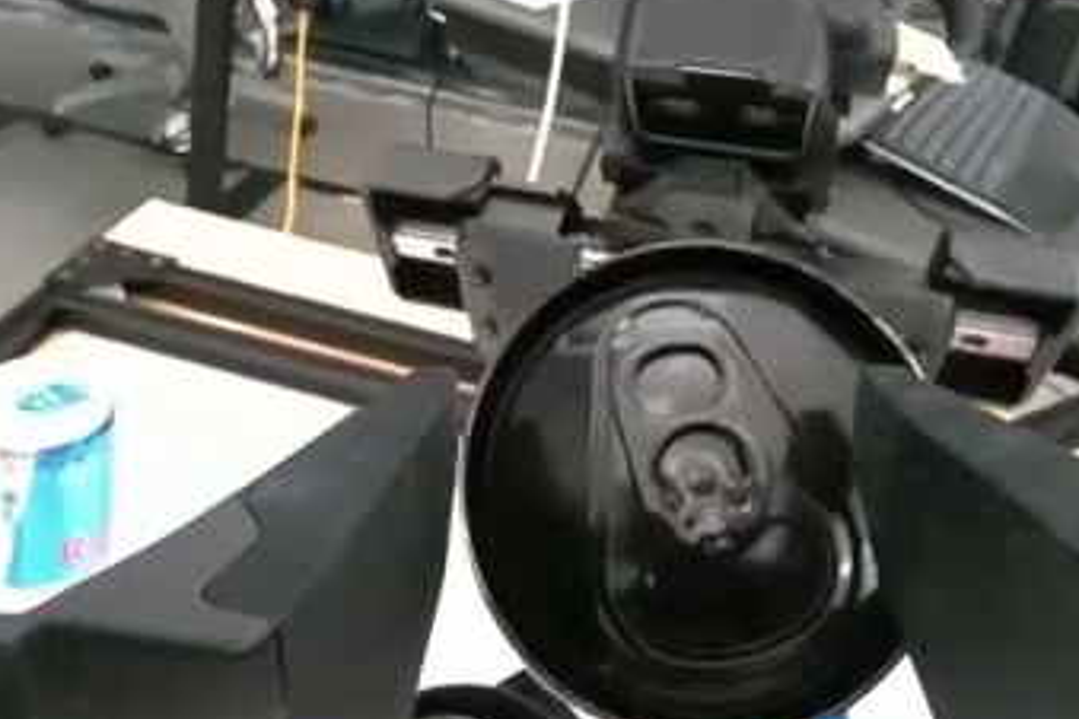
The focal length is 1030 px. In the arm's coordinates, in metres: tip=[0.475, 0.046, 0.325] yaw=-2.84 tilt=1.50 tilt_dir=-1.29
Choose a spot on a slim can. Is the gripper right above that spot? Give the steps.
Slim can: at (33, 415)
Where the gripper would land: (610, 544)
Offset right in the image ≈ -0.162 m
Offset up in the image ≈ 0.218 m
Image right, in the arm's axes = (cos(yaw), sin(yaw)) = (cos(-2.84), sin(-2.84)) = (-0.955, -0.297)
Image up, in the arm's axes = (-sin(yaw), cos(yaw)) = (0.297, -0.955)
Move = offset right · image right + offset up · image up = -0.162 · (-0.955, -0.297) + 0.218 · (0.297, -0.955) = (0.219, -0.160) m
New position = tip + move = (0.475, 0.046) + (0.219, -0.160) = (0.694, -0.114) m
Length of the move = √(0.219² + (-0.160)²) = 0.271 m
Lined up (within 0.02 m)? 0.271 ≥ 0.02, so no
